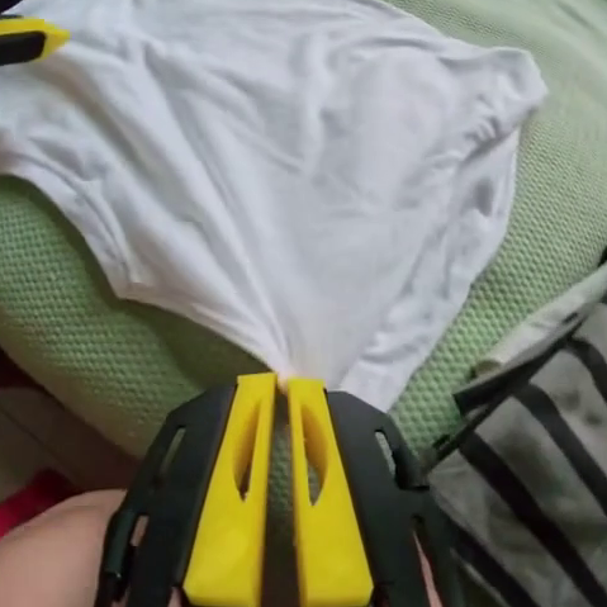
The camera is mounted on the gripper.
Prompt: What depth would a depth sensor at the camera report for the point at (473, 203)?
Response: 9.9 inches

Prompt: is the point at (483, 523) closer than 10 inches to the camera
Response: yes

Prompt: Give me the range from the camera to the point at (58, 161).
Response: 9.3 inches

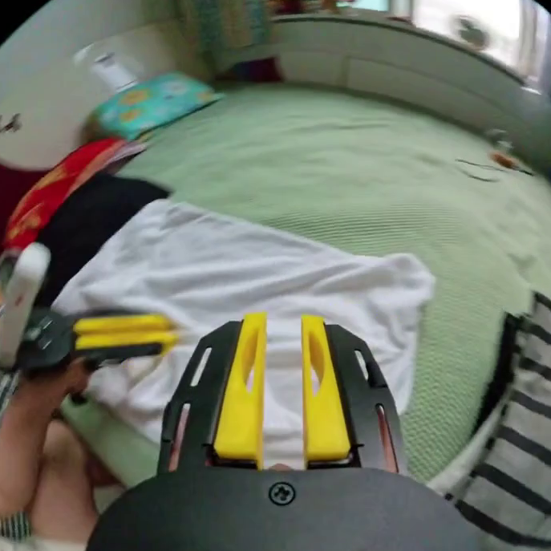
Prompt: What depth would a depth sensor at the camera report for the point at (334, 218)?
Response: 17.3 inches

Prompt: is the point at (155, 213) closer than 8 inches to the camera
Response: no

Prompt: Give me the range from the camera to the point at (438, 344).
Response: 11.0 inches

